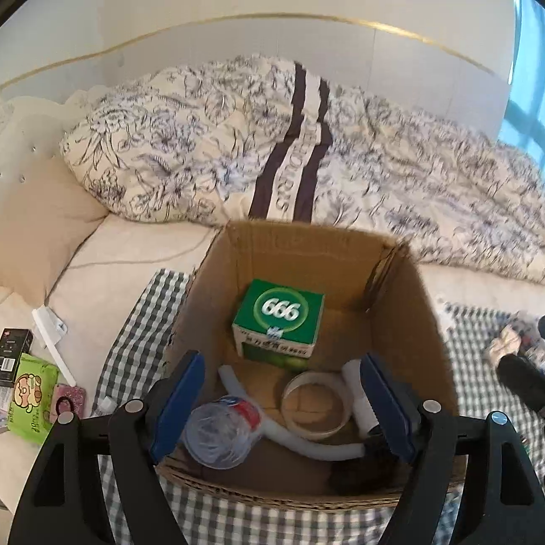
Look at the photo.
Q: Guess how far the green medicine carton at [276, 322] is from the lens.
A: I'd estimate 28.0 centimeters.
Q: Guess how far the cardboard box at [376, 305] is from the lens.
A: I'd estimate 35.7 centimeters.
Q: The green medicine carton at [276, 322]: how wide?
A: Maybe 9.1 centimeters.
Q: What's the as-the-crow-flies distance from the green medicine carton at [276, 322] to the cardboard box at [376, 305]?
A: Roughly 16.3 centimeters.
